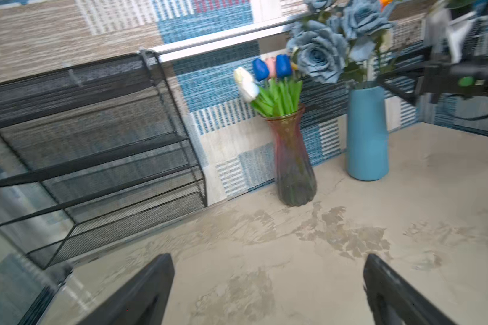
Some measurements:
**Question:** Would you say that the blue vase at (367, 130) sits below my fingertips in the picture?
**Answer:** No

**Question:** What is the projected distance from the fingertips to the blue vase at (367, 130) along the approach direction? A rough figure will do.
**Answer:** 36 centimeters

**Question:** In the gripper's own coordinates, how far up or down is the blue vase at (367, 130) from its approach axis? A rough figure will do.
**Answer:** Down by 8 centimeters

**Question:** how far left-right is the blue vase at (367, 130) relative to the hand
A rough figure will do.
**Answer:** Right by 23 centimeters

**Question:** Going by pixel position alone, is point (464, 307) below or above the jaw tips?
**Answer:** Below

